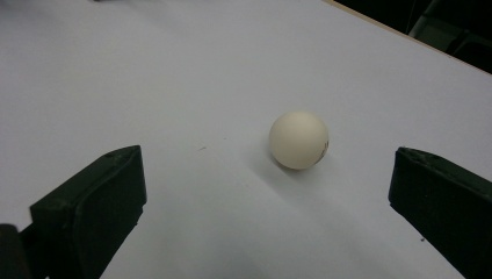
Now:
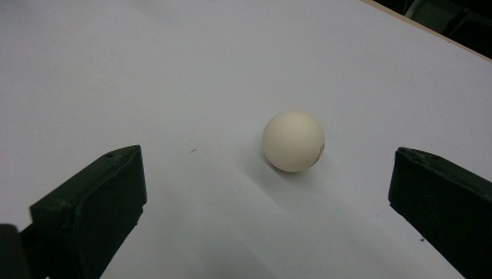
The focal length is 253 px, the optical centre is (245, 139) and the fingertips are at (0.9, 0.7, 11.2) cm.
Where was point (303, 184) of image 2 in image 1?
[308, 181]
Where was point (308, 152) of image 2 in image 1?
[313, 149]
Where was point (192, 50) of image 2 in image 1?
[200, 59]
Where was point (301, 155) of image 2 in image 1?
[306, 151]
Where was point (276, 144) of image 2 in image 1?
[282, 141]
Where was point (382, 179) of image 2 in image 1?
[383, 178]
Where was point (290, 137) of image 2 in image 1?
[296, 133]
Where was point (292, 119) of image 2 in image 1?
[298, 117]
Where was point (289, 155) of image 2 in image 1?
[295, 151]
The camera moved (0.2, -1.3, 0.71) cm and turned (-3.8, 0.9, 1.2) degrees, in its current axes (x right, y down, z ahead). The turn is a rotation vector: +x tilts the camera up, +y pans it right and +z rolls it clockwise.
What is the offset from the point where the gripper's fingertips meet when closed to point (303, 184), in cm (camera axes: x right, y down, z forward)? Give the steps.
Match in image 1: (308, 181)
Lens distortion: small
Corrected for the turn = (308, 181) rotated by (3.8, -0.9, -1.2) degrees = (304, 163)
Parallax in y = 163 − 184 = -21 px
Pixels from centre = 163 − 139 = 24 px
Depth = (focal length × move down − pixels from centre × move ahead) / parallax = (253 × (-1.3) − 24 × 0.71) / (-21) = (-328.9 − 17.04) / (-21) = -345.94 / (-21) = 16.5 cm
Right of the camera = (x − centre x) × depth / focal length = (303 − 245) × 16.5 / 253 = 3.8 cm
Down from the camera = (y − centre y) × depth / focal length = (184 − 139) × 16.5 / 253 = 2.9 cm
From the fingertips = (right, down, depth) − fingertips = (3.8, 2.9, 16.5) − (0.9, 0.7, 11.2) = (2.9, 2.2, 5.3) cm
Would closing now pinch that exact spot? no
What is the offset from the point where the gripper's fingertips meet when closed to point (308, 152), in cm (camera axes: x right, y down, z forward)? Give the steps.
Match in image 1: (313, 149)
Lens distortion: small
Corrected for the turn = (313, 149) rotated by (3.8, -0.9, -1.2) degrees = (309, 131)
Parallax in y = 131 − 152 = -21 px
Pixels from centre = 131 − 139 = -8 px
Depth = (focal length × move down − pixels from centre × move ahead) / parallax = (253 × (-1.3) − (-8) × 0.71) / (-21) = (-328.9 − (-5.68)) / (-21) = -323.22 / (-21) = 15.4 cm
Right of the camera = (x − centre x) × depth / focal length = (308 − 245) × 15.4 / 253 = 3.8 cm
Down from the camera = (y − centre y) × depth / focal length = (152 − 139) × 15.4 / 253 = 0.8 cm
From the fingertips = (right, down, depth) − fingertips = (3.8, 0.8, 15.4) − (0.9, 0.7, 11.2) = (2.9, 0.1, 4.2) cm
Would closing now pinch that exact spot? no
